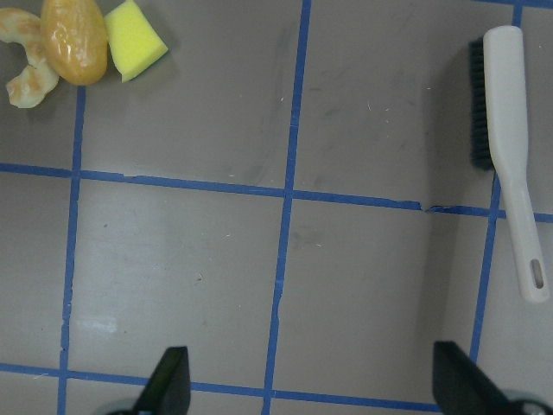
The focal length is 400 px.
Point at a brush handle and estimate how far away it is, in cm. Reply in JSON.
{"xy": [504, 47], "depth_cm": 39.8}
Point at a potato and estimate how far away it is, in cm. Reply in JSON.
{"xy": [73, 32], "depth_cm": 39.8}
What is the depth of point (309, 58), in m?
0.449
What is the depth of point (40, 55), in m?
0.429
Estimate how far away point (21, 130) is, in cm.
45.8
